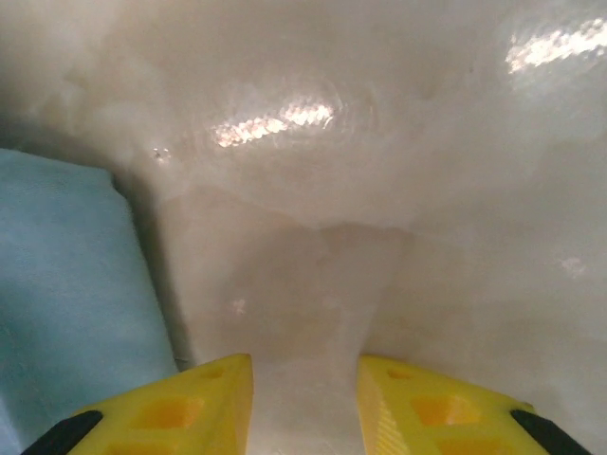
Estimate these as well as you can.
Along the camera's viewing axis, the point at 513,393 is 3.3 inches out.
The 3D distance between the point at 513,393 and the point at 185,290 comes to 3.2 inches.
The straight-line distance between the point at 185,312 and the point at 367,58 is 3.0 inches.
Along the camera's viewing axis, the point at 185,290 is 3.8 inches out.
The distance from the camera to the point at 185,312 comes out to 3.9 inches.
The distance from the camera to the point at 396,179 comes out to 2.8 inches.
